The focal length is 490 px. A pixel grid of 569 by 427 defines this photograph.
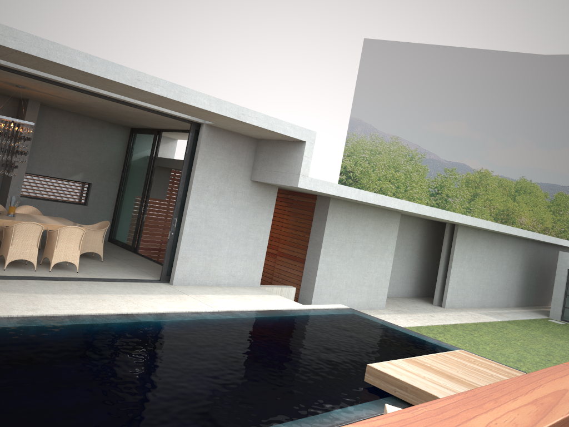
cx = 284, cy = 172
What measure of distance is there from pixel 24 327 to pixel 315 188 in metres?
5.80

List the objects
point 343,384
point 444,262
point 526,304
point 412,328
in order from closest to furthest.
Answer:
point 343,384, point 412,328, point 444,262, point 526,304

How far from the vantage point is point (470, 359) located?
7.26 metres

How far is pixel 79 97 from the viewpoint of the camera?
9.40m

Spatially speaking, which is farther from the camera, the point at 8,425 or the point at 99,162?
the point at 99,162

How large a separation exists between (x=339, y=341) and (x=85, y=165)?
8.62m

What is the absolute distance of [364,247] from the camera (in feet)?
45.3

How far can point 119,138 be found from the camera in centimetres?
1368

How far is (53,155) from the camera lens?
12.5 m

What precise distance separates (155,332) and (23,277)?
117 inches

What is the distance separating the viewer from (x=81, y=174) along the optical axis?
13050mm

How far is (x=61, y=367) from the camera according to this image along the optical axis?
490 centimetres

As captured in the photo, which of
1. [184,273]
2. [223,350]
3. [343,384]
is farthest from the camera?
[184,273]

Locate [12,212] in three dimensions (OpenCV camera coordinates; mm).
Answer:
(-8631, 1281, 15582)

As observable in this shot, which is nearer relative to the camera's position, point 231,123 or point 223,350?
point 223,350

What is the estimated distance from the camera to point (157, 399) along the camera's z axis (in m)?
4.60

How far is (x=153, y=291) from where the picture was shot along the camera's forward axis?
8846mm

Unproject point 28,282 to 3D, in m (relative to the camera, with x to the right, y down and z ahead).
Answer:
(-4.11, 1.77, 7.86)

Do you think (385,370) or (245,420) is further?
(385,370)

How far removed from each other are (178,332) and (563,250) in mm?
24485

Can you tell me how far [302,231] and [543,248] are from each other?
50.9 ft

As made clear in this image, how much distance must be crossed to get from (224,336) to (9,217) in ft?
16.6

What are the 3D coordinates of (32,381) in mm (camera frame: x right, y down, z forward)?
(-2312, 1915, 4505)
